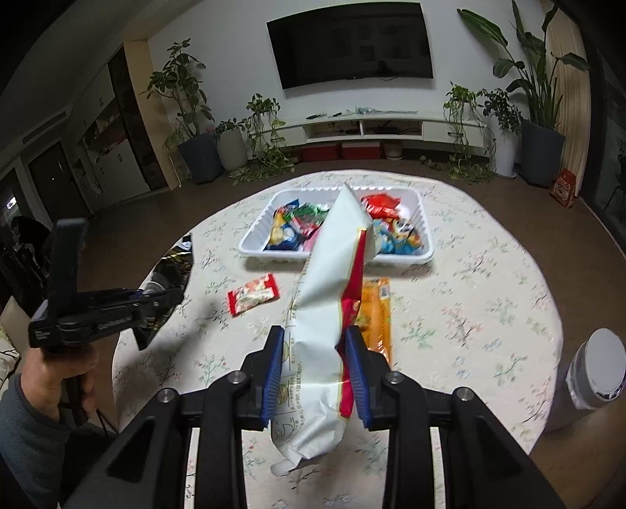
[request] Ranking the spot at pixel (x=186, y=159) and the spot at pixel (x=421, y=336) by distance from the camera, which comes out farther?
[reply] the spot at pixel (x=186, y=159)
[request] Ranking the spot at pixel (x=335, y=87) and the spot at pixel (x=356, y=280) by distance from the camera, which comes out farther?
[reply] the spot at pixel (x=335, y=87)
[request] Ranking the spot at pixel (x=183, y=138) and the spot at pixel (x=318, y=216) by distance from the camera, which comes out farther?
[reply] the spot at pixel (x=183, y=138)
